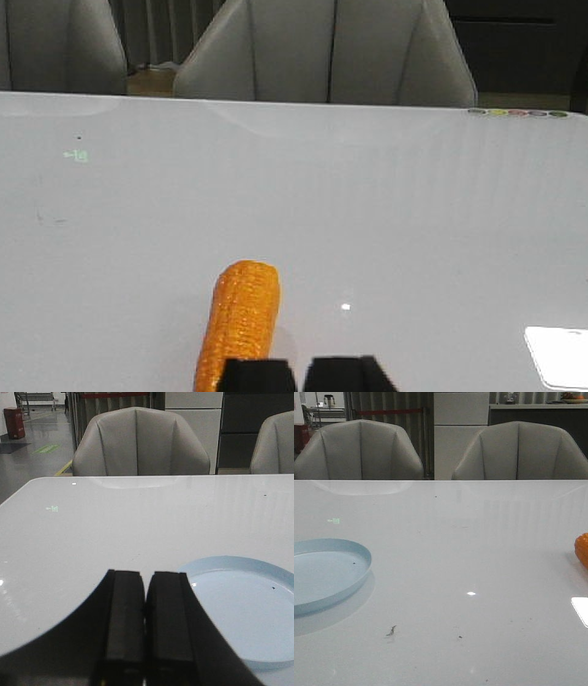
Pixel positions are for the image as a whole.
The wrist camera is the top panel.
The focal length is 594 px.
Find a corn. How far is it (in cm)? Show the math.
Pixel: (239, 322)
Edge pixels: (204, 335), (270, 350)
Span in pixels = √((270 - 204)² + (350 - 335)²) = 68 px
Physical span ≈ 3.9 cm
Depth = focal length · physical span / span in pixels = 594 · 3.9 / 68 = 34.1 cm
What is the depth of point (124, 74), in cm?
105.7
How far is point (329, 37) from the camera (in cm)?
101.0
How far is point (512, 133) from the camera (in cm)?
77.4
